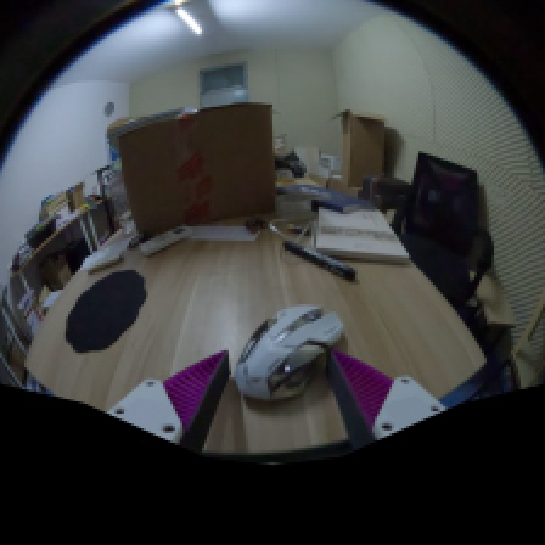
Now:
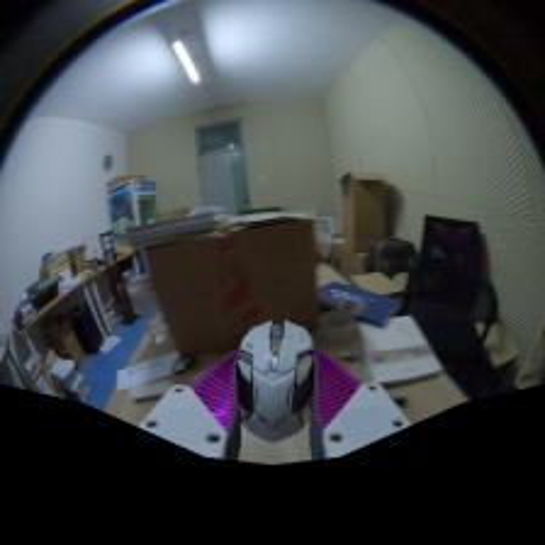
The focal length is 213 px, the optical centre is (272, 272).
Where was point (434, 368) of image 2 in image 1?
[398, 253]
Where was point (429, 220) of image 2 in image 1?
[423, 157]
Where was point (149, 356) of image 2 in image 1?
[114, 242]
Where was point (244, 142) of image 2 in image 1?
[248, 82]
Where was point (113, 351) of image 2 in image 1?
hidden
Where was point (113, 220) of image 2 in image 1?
[112, 158]
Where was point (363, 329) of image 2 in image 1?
[322, 211]
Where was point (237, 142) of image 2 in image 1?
[241, 82]
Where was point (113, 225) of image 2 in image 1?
[112, 162]
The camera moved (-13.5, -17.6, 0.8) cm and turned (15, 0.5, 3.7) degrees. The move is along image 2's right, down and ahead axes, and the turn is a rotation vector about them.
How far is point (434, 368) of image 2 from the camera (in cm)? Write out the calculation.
In image 1: (398, 253)
Lens distortion: too large to triangulate
Depth ≈ 32.7 cm
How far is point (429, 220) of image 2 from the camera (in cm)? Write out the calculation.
In image 1: (423, 157)
Lens distortion: too large to triangulate
Depth ≈ 108.1 cm
